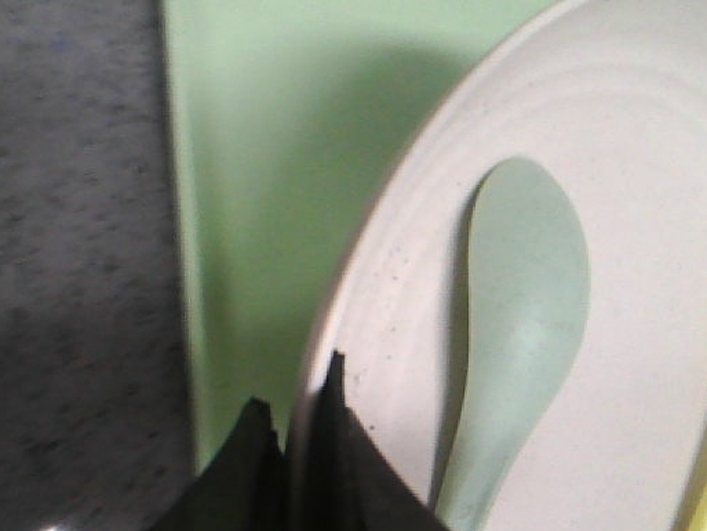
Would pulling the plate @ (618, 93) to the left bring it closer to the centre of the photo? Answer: yes
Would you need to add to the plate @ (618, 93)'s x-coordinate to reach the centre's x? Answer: no
